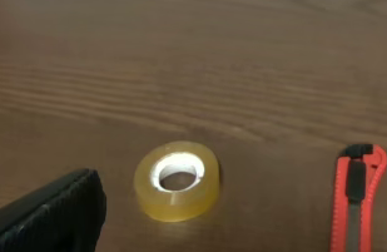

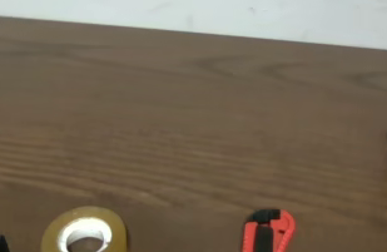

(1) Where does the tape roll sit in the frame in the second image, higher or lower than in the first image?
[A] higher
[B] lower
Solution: B
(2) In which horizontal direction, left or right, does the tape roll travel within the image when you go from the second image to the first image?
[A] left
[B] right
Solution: B
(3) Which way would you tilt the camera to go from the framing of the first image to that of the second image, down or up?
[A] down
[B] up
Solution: B
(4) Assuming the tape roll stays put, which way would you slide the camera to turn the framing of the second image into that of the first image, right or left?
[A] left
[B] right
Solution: A
